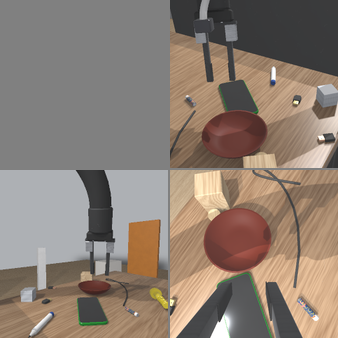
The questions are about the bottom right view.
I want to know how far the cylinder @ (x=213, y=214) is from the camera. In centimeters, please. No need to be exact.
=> 23 centimeters
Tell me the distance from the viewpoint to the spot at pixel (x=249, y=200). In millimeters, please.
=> 253 millimeters
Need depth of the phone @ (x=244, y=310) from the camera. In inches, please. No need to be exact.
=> 8 inches
